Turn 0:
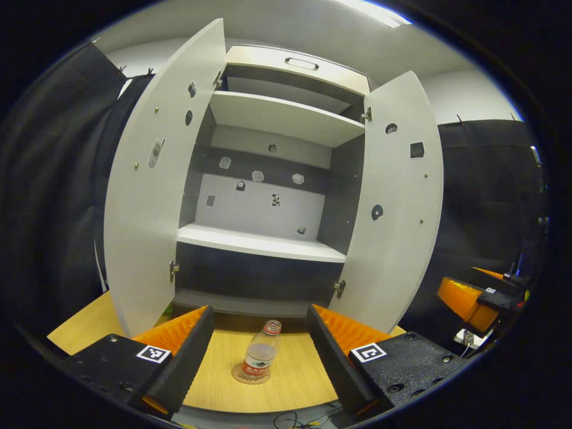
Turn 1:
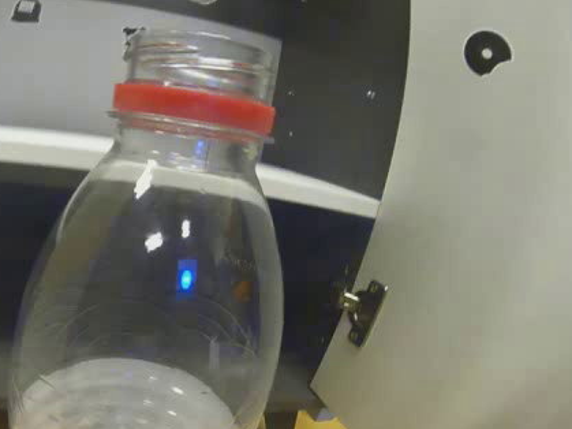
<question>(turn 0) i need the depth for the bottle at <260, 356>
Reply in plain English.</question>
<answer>The range from the camera to the bottle at <260, 356> is 25.4 cm.</answer>
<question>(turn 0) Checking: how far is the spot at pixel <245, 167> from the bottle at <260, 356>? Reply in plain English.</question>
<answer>The direct distance between the spot at pixel <245, 167> and the bottle at <260, 356> works out to 67.4 cm.</answer>
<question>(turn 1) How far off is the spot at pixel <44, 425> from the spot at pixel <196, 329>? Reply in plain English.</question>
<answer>Going straight from the spot at pixel <196, 329> to the spot at pixel <44, 425> covers 4.0 cm.</answer>
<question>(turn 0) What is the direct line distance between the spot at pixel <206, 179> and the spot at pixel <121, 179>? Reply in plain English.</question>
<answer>The direct distance between the spot at pixel <206, 179> and the spot at pixel <121, 179> works out to 52.7 cm.</answer>
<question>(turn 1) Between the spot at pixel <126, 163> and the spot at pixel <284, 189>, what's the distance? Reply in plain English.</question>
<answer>Between the spot at pixel <126, 163> and the spot at pixel <284, 189>, the distance is 22.3 cm.</answer>
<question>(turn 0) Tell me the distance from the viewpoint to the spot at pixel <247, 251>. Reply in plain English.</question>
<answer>The image puts the spot at pixel <247, 251> at a depth of 44.8 cm.</answer>
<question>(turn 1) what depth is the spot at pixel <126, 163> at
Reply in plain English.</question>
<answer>The spot at pixel <126, 163> is at a depth of 7.9 cm.</answer>
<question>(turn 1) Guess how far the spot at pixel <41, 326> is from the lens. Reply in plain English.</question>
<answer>The spot at pixel <41, 326> is at a depth of 7.2 cm.</answer>
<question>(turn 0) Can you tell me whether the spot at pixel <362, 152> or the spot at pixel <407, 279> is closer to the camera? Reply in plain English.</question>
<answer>Between the spot at pixel <362, 152> and the spot at pixel <407, 279>, the one that comes first in depth is the spot at pixel <407, 279>.</answer>
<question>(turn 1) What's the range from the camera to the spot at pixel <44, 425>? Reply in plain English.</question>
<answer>In camera coordinates, the spot at pixel <44, 425> has a depth of 6.8 cm.</answer>
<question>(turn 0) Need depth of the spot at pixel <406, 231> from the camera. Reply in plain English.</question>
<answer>The spot at pixel <406, 231> lies at roughly 31.8 cm from the camera.</answer>
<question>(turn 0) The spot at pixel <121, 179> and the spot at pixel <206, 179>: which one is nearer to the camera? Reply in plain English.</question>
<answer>When the spot at pixel <121, 179> and the spot at pixel <206, 179> are compared by distance to the camera, the closer is the spot at pixel <121, 179>.</answer>
